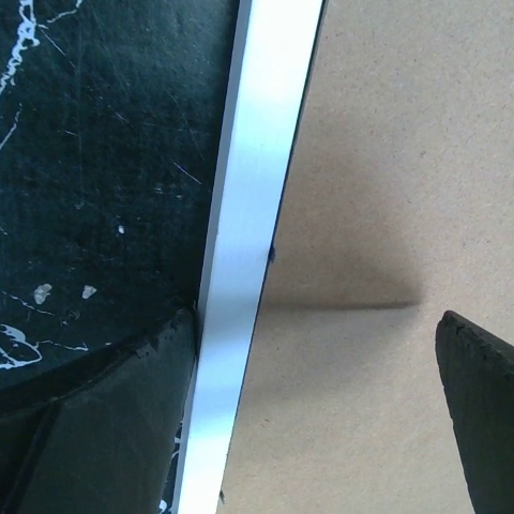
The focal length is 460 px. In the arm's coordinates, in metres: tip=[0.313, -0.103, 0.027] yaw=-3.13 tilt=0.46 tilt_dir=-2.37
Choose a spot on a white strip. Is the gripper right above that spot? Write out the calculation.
White strip: pixel (278, 21)
Going straight down, the gripper lands at: (312, 310)
Error right in the picture ≈ -0.006 m
Error up in the picture ≈ 0.085 m
Picture right, in the arm's axes = (cos(yaw), sin(yaw)) = (cos(-3.13), sin(-3.13)) = (-1.000, -0.012)
Picture up, in the arm's axes = (-sin(yaw), cos(yaw)) = (0.012, -1.000)
Move = error right × picture right + error up × picture up = -0.006 × (-1.000, -0.012) + 0.085 × (0.012, -1.000) = (0.007, -0.085) m
Goal = tip + move = (0.313, -0.103) + (0.007, -0.085) = (0.320, -0.188) m
Distance to move = √(0.007² + (-0.085)²) = 0.085 m
Lined up (within 0.02 m)? 0.085 ≥ 0.02, so no
